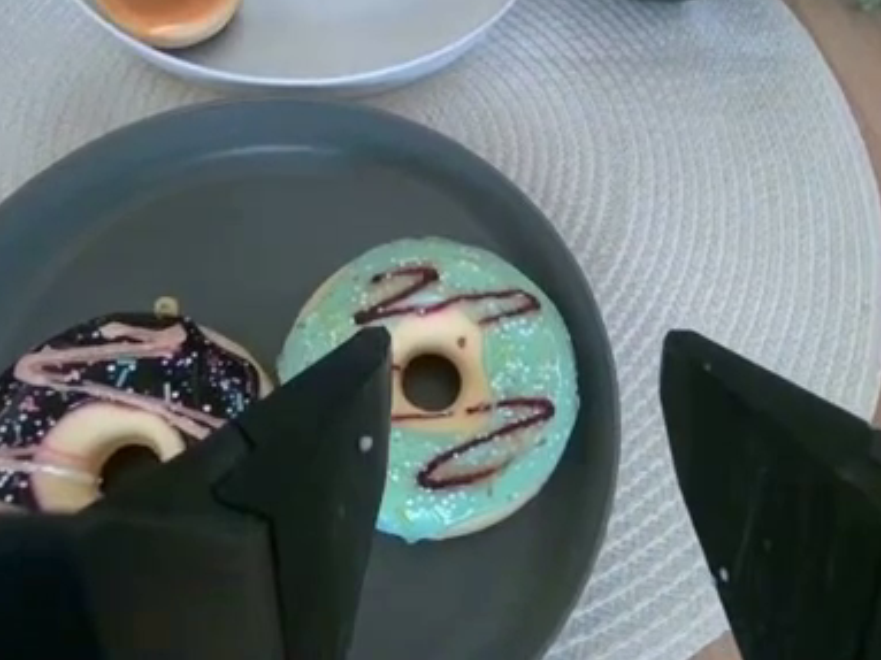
[request] Suppose someone exchanges the positions of the green-iced donut near (428, 387) and the chocolate donut near (106, 412); where would the chocolate donut near (106, 412) sit relative to the green-iced donut near (428, 387) in the photo, left or right?
[reply] right
[request] If the wrist rolled 180 degrees so the camera is upside down, would the chocolate donut near (106, 412) show up to the right or left of the green-iced donut near (428, 387)?
[reply] right
[request] If a pan meant to centre the dark grey plate near (31, 277) went the right way but far too far, which edge of the view would the dark grey plate near (31, 277) drift toward, left or right?
[reply] right
